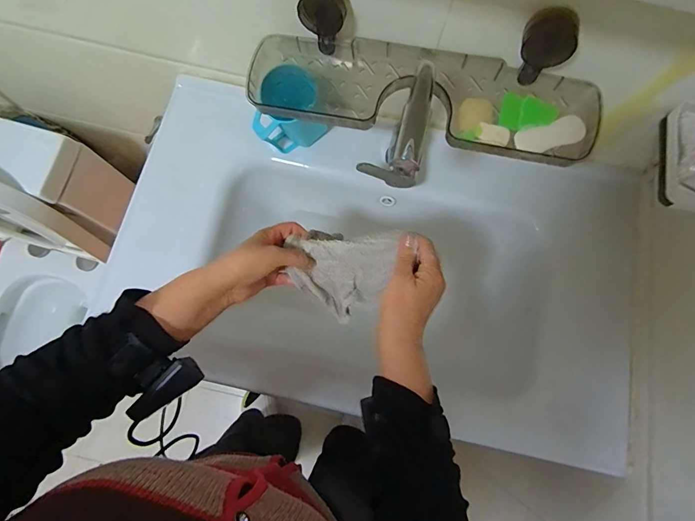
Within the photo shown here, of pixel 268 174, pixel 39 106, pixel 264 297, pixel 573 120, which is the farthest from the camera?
pixel 39 106

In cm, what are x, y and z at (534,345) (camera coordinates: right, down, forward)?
(29.1, 13.3, 59.2)

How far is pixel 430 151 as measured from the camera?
0.630 metres

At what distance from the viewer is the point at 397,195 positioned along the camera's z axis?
0.653 m

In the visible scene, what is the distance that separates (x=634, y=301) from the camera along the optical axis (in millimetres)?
593

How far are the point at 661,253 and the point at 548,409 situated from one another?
295mm

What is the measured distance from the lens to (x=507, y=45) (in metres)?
0.467

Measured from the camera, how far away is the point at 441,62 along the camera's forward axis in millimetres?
499

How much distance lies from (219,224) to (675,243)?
71.3 cm

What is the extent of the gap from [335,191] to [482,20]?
32.2 centimetres

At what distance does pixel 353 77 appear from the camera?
1.707 ft

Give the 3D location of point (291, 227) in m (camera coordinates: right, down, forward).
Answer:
(-0.069, -0.040, 0.468)

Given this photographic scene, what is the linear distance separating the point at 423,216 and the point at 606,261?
30.1 cm

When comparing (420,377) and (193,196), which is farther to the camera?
(193,196)

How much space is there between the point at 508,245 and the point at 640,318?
21.8 cm

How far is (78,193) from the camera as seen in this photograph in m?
0.820

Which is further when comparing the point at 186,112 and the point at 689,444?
the point at 186,112

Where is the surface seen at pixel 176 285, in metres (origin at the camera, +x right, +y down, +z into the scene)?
(-0.172, 0.025, 0.381)

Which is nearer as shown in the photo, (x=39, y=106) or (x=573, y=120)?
(x=573, y=120)

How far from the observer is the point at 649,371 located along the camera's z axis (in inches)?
21.47

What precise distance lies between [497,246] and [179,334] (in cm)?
51.9

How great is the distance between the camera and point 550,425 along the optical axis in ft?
1.832

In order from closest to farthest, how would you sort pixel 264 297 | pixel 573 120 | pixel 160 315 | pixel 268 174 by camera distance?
pixel 160 315 → pixel 573 120 → pixel 264 297 → pixel 268 174
